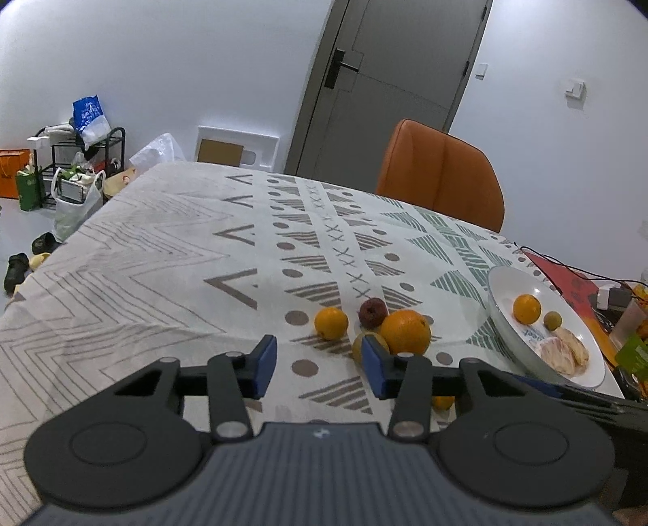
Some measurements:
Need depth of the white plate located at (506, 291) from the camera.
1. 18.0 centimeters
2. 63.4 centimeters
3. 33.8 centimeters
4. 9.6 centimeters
3
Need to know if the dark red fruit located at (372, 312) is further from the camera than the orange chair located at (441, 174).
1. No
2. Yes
1
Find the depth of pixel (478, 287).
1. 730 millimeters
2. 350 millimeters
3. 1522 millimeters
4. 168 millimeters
2
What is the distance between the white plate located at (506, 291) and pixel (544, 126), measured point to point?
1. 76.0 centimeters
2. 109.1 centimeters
2
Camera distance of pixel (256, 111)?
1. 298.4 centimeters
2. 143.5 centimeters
2
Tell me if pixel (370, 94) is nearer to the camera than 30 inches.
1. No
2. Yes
1
